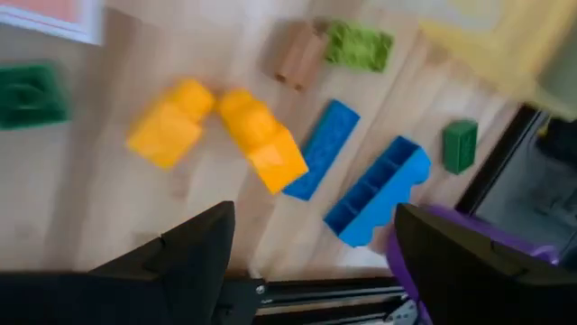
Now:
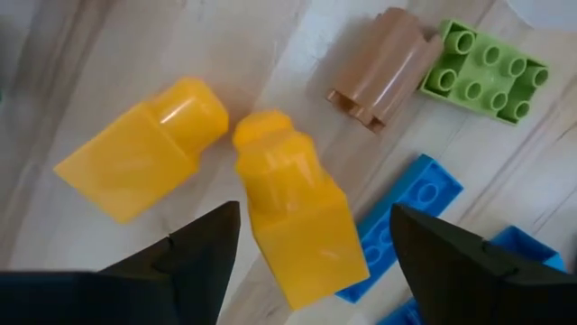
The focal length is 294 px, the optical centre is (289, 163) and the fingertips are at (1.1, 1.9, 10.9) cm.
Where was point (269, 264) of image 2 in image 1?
[255, 172]
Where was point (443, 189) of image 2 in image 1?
[348, 119]
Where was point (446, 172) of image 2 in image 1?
[349, 108]
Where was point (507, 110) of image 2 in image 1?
[374, 65]
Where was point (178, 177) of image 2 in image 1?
[194, 138]
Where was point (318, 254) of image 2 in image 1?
[280, 164]
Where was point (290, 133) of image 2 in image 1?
[253, 104]
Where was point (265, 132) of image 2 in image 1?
[239, 106]
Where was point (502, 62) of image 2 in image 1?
[365, 39]
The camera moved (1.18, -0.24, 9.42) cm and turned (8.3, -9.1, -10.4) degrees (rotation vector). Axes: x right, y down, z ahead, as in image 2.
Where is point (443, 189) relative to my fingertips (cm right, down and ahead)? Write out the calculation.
Same point in image 1: (348, 119)
Lens distortion: small
Without the rotation = (348, 119) rotated by (-8.3, 9.1, 10.4) degrees = (401, 177)
Shift in x = 401 - 443 = -42 px
Pixels from centre = 401 - 289 = 112 px
Depth = (focal length * move right - pixels from centre * move ahead) / shift = (294 * 1.18 - 112 * 9.42) / (-42) = (346.92 - 1055.04) / (-42) = -708.12 / (-42) = 16.9 cm
Right of the camera = (x - centre x) * depth / focal length = (443 - 289) * 16.9 / 294 = 8.9 cm
Down from the camera = (y - centre y) * depth / focal length = (189 - 163) * 16.9 / 294 = 1.5 cm
Offset = (right, down, depth) - fingertips = (8.9, 1.5, 16.9) - (1.1, 1.9, 10.9) = (7.8, -0.4, 6.0) cm
If I closed now, would that point be between the fingertips? no
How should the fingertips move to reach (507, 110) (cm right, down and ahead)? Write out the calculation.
Same point in image 1: (374, 65)
Lens distortion: small
Without the rotation = (374, 65) rotated by (-8.3, 9.1, 10.4) degrees = (437, 127)
Shift in x = 437 - 507 = -70 px
Pixels from centre = 437 - 289 = 148 px
Depth = (focal length * move right - pixels from centre * move ahead) / shift = (294 * 1.18 - 148 * 9.42) / (-70) = (346.92 - 1394.16) / (-70) = -1047.24 / (-70) = 15.0 cm
Right of the camera ~ 11.3 cm
Down from the camera ~ -2.7 cm
Offset = (right, down, depth) - fingertips = (11.3, -2.7, 15.0) - (1.1, 1.9, 10.9) = (10.2, -4.6, 4.1) cm
If I closed now, would that point be between the fingertips? no
